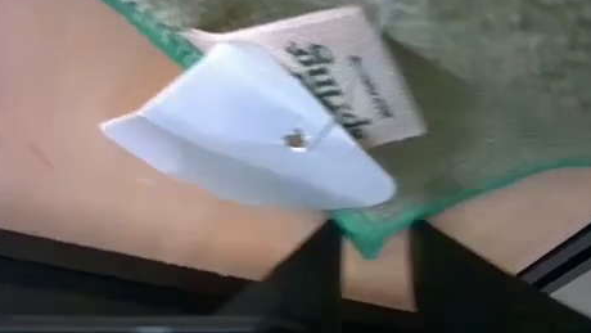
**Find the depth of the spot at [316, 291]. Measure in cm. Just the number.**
6.7

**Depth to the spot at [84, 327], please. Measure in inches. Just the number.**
1.4

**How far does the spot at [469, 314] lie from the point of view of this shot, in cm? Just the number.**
6.5

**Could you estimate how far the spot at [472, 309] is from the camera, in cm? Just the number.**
6.4

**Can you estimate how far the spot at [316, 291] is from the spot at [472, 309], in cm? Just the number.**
2.5

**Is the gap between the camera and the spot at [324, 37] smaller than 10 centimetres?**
Yes.

